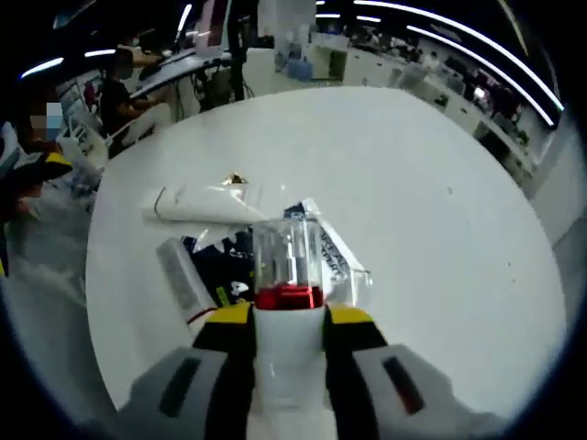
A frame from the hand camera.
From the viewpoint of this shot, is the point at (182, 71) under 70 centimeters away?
Yes.
